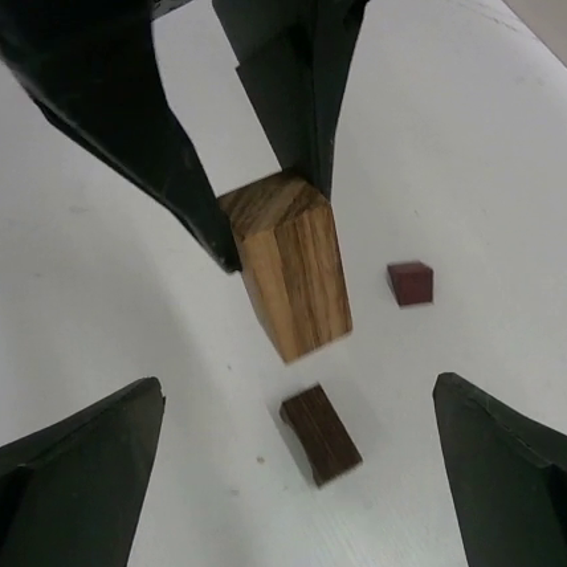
Pushing the red cube seen at (410, 281) over toward the held block seen at (292, 269): right or left, camera view?

left

Compared with the red cube seen at (410, 281), does the dark block seen at (321, 435) have more room between it and the photo's top edge?

yes

If the held block seen at (292, 269) were nudged slightly to the right from the camera's view, would the held block seen at (292, 269) and the red cube seen at (410, 281) end up closer together or further apart?

closer together

If depth is the z coordinate along the optical axis, pointing away from the lens, is the depth of the held block seen at (292, 269) higher than that of the red cube seen at (410, 281)?

no

